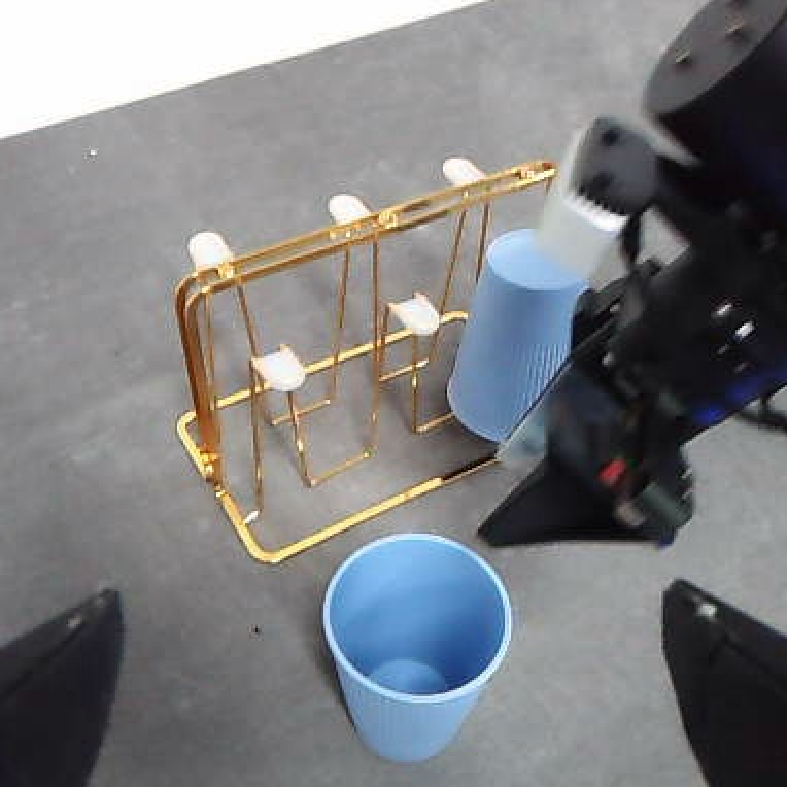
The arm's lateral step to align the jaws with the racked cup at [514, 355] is 0.068 meters right.
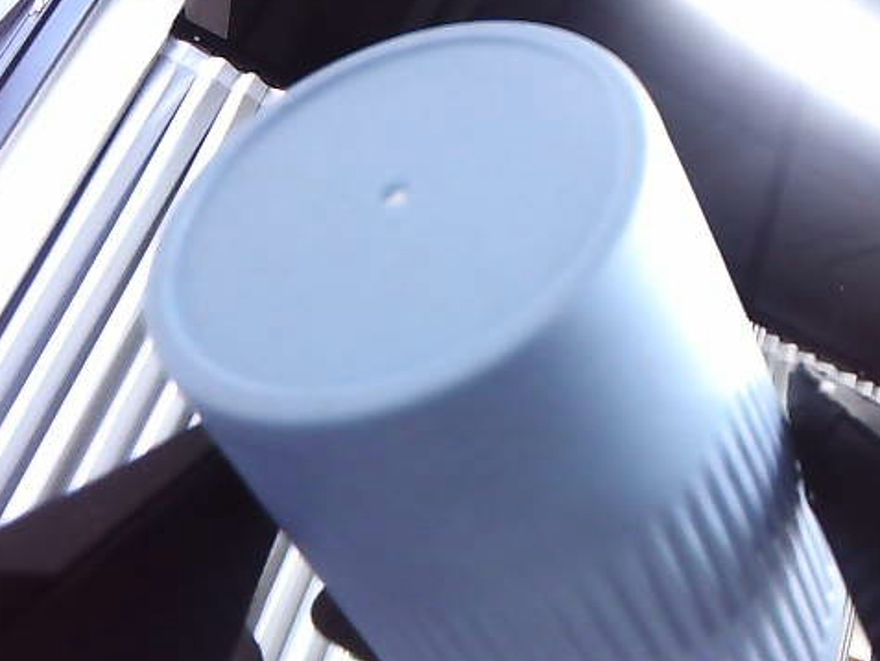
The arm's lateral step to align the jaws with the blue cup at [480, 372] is 0.006 meters left.
